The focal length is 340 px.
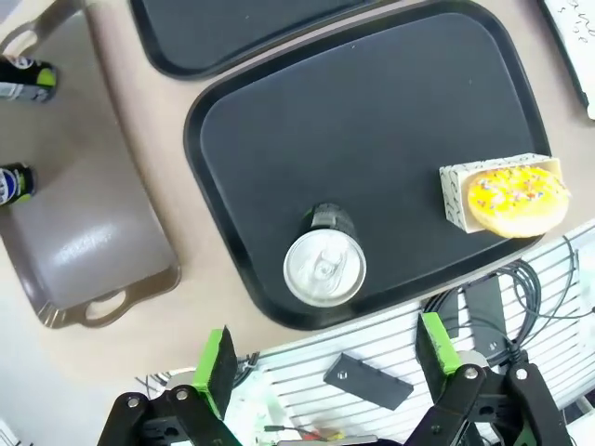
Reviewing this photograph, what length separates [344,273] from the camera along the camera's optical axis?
0.209 m

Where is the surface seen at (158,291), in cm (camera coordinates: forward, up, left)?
(33.8, -6.8, 14.9)

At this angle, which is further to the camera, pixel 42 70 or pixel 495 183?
pixel 42 70

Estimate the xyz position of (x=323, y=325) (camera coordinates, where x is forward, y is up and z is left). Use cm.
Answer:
(34.4, -10.3, -2.7)

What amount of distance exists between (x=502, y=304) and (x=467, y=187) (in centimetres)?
33.7

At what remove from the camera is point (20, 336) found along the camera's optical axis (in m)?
0.437

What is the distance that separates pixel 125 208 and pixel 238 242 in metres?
0.135

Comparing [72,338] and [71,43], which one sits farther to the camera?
[72,338]

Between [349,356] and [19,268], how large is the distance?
0.535 meters

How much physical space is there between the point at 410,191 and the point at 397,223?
0.033 metres

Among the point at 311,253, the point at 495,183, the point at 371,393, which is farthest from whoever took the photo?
the point at 371,393

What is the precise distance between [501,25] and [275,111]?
0.248 metres

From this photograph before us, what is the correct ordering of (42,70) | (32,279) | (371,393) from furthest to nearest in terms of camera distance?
(371,393), (32,279), (42,70)

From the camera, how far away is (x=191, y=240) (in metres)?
0.343

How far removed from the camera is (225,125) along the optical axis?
0.308 m

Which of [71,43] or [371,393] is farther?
[371,393]

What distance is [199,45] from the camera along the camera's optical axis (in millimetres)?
290

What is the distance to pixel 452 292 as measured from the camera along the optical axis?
1.526ft

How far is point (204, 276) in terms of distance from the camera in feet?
1.156

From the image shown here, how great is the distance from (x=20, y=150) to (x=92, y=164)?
14.5 centimetres

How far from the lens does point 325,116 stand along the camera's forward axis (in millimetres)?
298

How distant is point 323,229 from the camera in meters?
0.210

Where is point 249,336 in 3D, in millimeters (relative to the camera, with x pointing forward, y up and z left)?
(364, -123, 54)
